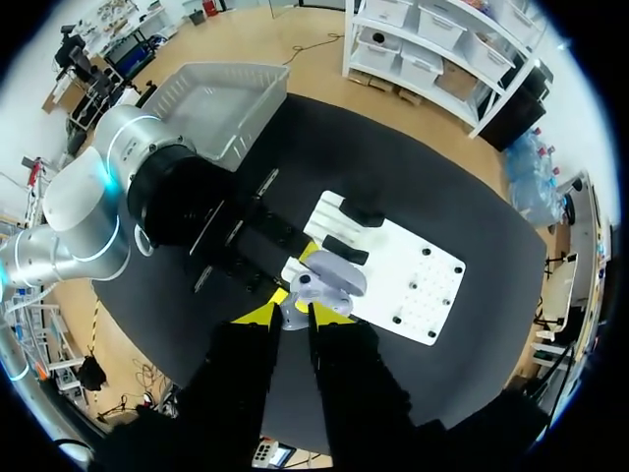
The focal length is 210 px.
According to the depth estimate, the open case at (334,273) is 13.7 centimeters from the camera.
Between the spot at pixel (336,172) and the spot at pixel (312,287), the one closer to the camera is the spot at pixel (312,287).
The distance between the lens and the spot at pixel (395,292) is 29.2 centimeters.
